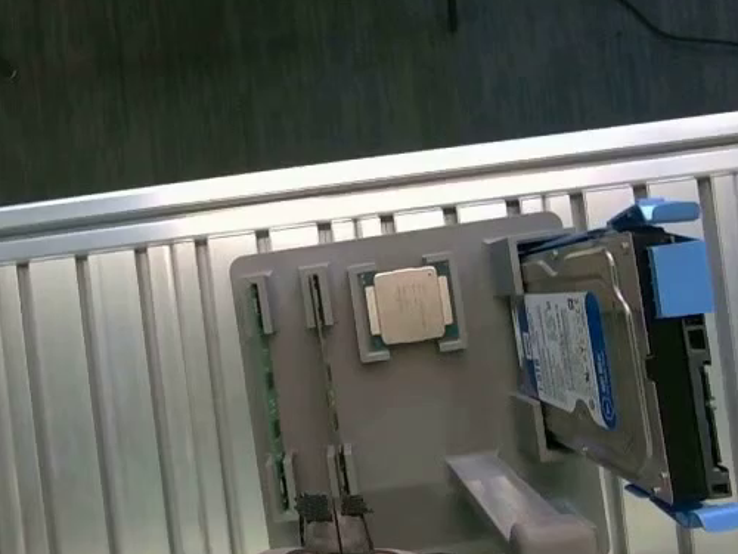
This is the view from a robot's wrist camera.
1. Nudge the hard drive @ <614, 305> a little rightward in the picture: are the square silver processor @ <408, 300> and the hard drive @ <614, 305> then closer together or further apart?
further apart
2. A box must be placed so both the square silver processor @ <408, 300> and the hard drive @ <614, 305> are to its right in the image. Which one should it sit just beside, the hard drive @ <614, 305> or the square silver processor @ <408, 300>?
the square silver processor
